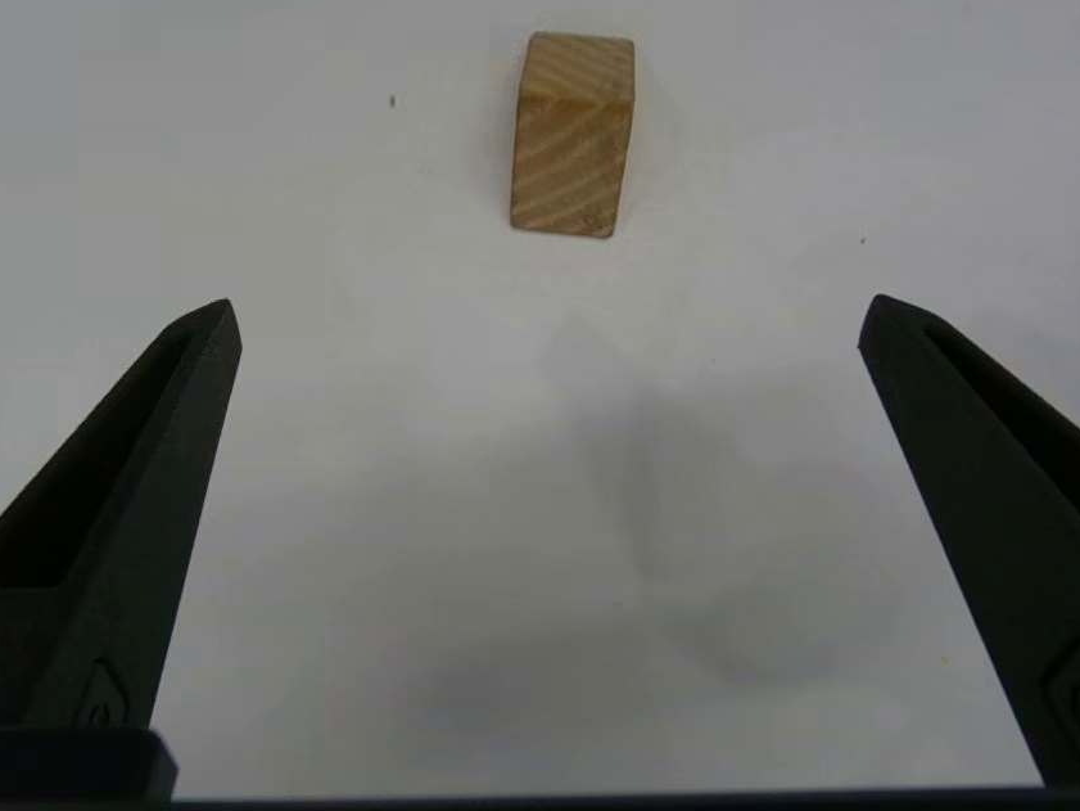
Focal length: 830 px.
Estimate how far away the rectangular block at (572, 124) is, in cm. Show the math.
Actual size ≈ 4.6 cm
Edges: (562, 233), (582, 35)
Size in pixels = √((582 − 562)² + (233 − 35)²) = 199 px
Distance from the camera = focal length × actual size / size in pixels = 830 × 4.6 / 199 = 19.2 cm
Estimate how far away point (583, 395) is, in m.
0.196
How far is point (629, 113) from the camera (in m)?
0.174
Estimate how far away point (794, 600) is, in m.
0.191
